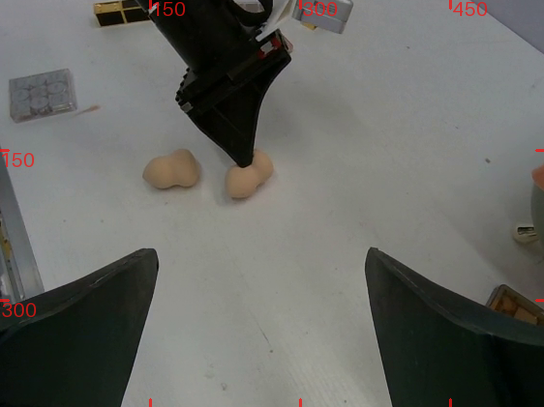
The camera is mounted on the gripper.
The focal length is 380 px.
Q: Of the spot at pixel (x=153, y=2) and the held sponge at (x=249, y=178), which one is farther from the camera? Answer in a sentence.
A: When the held sponge at (x=249, y=178) and the spot at pixel (x=153, y=2) are compared by camera distance, the farther is the held sponge at (x=249, y=178).
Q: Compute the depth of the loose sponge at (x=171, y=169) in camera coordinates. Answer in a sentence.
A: The estimated depth of the loose sponge at (x=171, y=169) from the camera is 38.5 centimetres.
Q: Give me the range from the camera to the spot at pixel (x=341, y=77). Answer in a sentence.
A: The distance between the lens and the spot at pixel (x=341, y=77) is 50.5 centimetres.
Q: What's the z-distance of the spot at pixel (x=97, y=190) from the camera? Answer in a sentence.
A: From the lens, the spot at pixel (x=97, y=190) is about 40.4 centimetres away.
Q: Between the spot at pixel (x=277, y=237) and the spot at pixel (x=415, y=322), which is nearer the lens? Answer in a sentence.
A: Of the spot at pixel (x=415, y=322) and the spot at pixel (x=277, y=237), the one in front from the camera's view is the spot at pixel (x=415, y=322).
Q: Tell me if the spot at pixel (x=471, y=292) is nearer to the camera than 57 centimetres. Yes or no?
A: Yes.
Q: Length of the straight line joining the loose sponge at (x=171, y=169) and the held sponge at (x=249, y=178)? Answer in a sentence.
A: A string stretched from the loose sponge at (x=171, y=169) to the held sponge at (x=249, y=178) would measure 7.8 centimetres.
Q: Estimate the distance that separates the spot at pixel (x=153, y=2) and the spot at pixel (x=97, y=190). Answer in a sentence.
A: The Euclidean distance from the spot at pixel (x=153, y=2) to the spot at pixel (x=97, y=190) measures 20.6 centimetres.
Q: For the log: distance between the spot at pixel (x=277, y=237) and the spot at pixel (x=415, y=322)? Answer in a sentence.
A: Measured point to point, the spot at pixel (x=277, y=237) and the spot at pixel (x=415, y=322) are 28.4 centimetres apart.
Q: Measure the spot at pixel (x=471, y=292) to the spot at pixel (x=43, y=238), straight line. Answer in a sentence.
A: The spot at pixel (x=43, y=238) lies at a distance from the spot at pixel (x=471, y=292) of about 42.1 centimetres.
